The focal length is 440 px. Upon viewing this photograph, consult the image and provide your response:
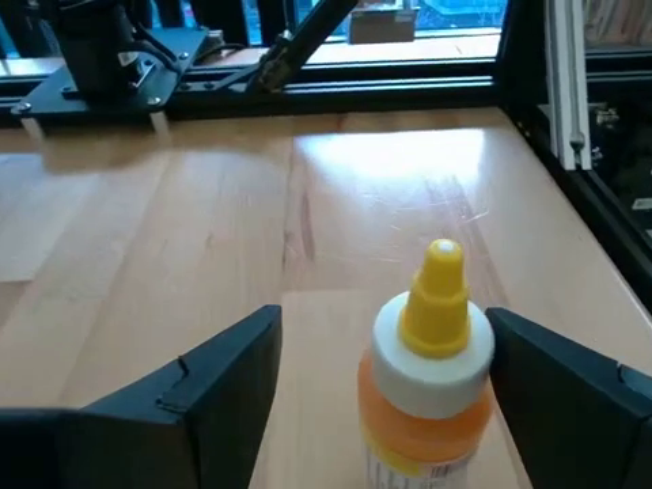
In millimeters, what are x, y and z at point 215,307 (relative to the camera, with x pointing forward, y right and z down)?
(231, -57, 33)

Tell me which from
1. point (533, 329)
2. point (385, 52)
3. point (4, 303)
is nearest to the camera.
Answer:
point (533, 329)

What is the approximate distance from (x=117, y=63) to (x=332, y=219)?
23.8 cm

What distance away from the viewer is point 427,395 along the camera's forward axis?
0.296 feet

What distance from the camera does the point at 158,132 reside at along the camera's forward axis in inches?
14.83

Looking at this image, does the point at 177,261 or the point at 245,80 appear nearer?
the point at 177,261

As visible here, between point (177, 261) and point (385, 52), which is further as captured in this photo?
point (385, 52)

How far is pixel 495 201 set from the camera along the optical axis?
29.1 centimetres

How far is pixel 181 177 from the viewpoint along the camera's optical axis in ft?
1.072

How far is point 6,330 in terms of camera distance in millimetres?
226

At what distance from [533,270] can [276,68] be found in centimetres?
25.5

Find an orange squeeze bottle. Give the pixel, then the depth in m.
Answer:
[431, 367], 0.090 m

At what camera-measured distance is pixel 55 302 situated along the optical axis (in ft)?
0.785

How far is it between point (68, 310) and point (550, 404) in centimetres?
23.6

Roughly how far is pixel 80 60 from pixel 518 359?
0.396m

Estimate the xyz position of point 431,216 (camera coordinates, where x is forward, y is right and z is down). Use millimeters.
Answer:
(280, 68, -18)

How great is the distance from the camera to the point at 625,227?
263mm

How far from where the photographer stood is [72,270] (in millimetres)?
257
